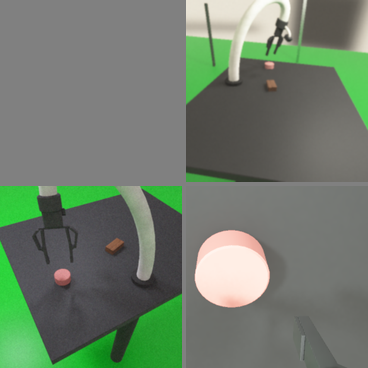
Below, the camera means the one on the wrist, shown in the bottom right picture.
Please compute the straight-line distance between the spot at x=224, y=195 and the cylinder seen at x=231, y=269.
Approximately 2 inches.

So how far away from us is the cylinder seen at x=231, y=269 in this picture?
Approximately 8 inches.

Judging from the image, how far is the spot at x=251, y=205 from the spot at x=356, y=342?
Approximately 9 inches.

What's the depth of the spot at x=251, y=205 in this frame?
Approximately 8 inches.

